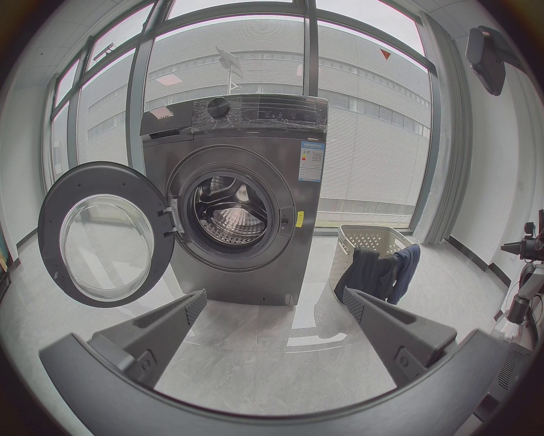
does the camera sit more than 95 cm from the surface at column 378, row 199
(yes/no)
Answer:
Yes
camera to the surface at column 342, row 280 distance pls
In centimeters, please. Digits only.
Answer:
54.0
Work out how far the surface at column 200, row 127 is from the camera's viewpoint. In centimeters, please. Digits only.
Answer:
34.1
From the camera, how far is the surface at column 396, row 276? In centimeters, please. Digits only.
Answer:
52.4
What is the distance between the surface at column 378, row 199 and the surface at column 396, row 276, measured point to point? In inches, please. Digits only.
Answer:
39.0
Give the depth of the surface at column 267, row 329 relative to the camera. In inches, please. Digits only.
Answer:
21.4
